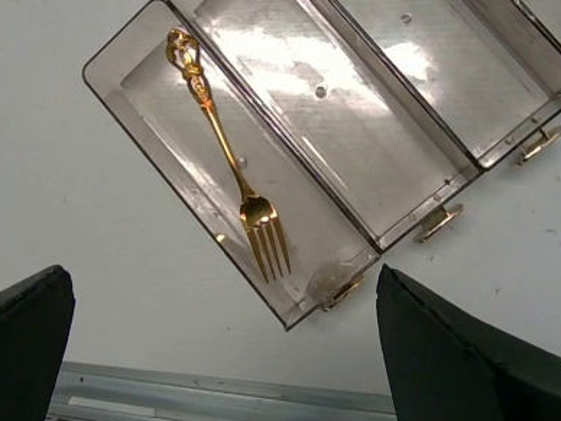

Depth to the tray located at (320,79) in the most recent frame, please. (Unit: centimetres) Roughly 42.1 cm.
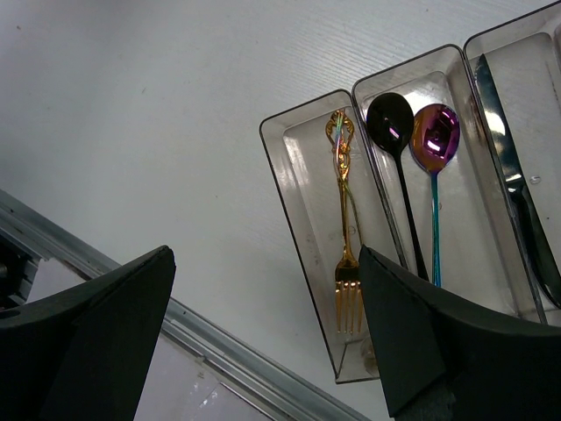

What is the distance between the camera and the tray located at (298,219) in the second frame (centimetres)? 34.4 cm, roughly.
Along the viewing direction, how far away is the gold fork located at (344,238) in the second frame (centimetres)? 33.1 cm or so.
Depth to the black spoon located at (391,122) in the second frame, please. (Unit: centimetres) Maybe 29.3 cm.
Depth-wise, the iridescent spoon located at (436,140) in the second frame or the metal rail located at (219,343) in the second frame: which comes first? Looks like the iridescent spoon.
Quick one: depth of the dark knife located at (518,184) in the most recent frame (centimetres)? About 28.3 cm from the camera.
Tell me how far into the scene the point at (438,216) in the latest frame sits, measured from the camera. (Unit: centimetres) Around 30.2 cm.
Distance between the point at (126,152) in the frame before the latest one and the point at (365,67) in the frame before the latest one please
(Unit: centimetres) Around 19.4 cm, point to point.
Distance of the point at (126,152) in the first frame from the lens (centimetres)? Its depth is about 44.3 cm.
